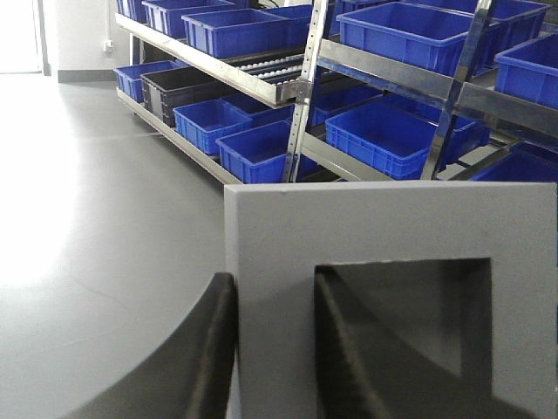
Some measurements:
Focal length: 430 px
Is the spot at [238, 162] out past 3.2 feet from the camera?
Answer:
Yes
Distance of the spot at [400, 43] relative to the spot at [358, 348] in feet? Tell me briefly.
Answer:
Straight line: 4.9 feet.
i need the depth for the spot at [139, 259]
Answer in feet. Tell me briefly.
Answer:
6.1 feet, roughly.
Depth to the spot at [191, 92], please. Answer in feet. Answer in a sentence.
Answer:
It's roughly 8.5 feet from the lens.
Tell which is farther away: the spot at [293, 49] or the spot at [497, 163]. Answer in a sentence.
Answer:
I think the spot at [293, 49].
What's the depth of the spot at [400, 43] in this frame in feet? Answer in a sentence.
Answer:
That's 4.7 feet.
